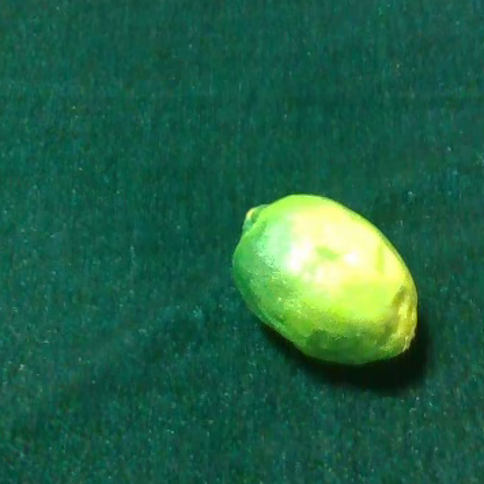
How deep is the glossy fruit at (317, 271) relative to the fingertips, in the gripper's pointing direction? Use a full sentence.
Counting only the direction the gripper points, the glossy fruit at (317, 271) is ahead of the jaw tips by 19.1 centimetres.
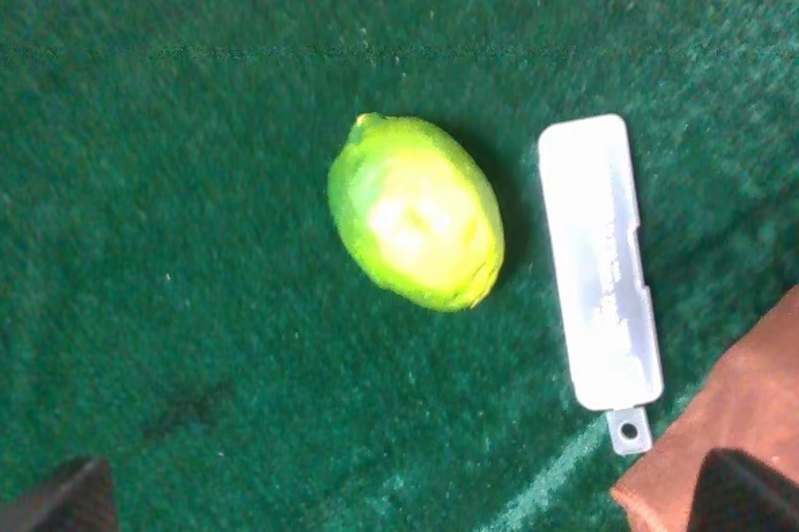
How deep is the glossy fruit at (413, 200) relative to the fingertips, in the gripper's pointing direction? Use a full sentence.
Counting only the direction the gripper points, the glossy fruit at (413, 200) is ahead of the jaw tips by 20.3 centimetres.
